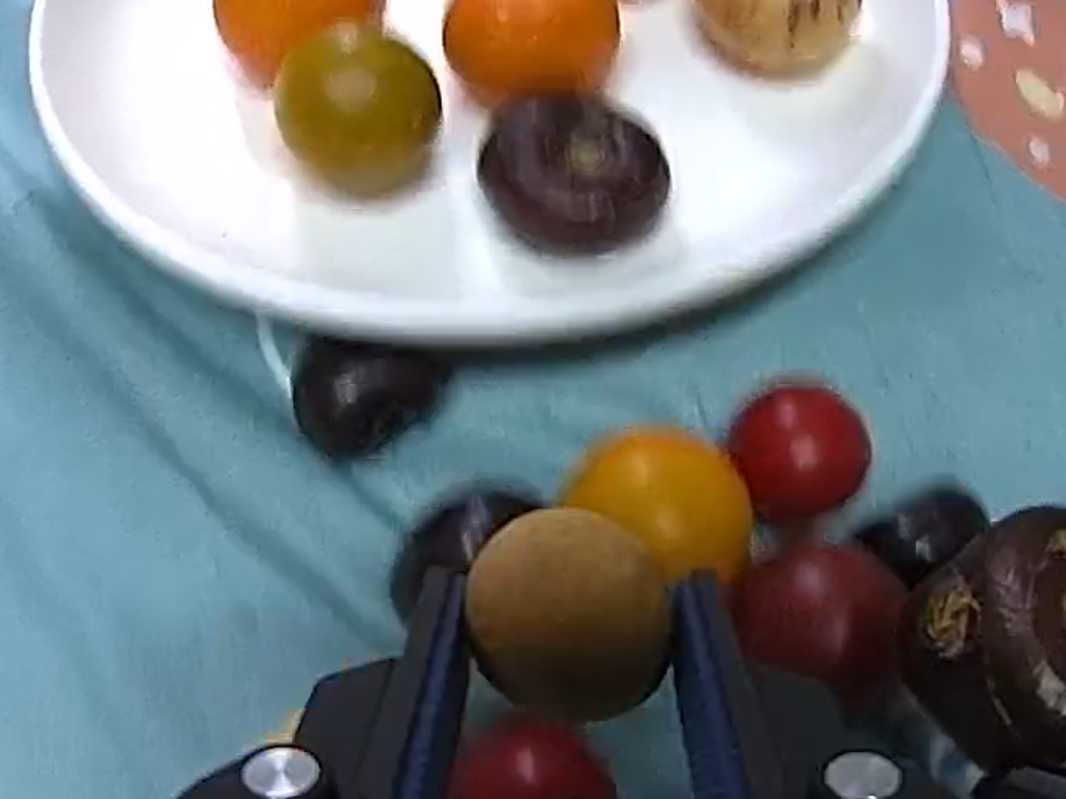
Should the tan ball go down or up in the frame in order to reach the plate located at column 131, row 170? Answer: up
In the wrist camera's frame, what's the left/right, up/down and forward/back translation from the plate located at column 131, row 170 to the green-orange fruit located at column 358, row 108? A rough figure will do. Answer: right by 6 cm; up by 1 cm; back by 1 cm
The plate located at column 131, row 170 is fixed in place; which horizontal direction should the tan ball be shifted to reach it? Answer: left
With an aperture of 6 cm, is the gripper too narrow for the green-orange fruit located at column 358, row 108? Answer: no
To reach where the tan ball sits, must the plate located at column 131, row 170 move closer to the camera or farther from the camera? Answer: closer
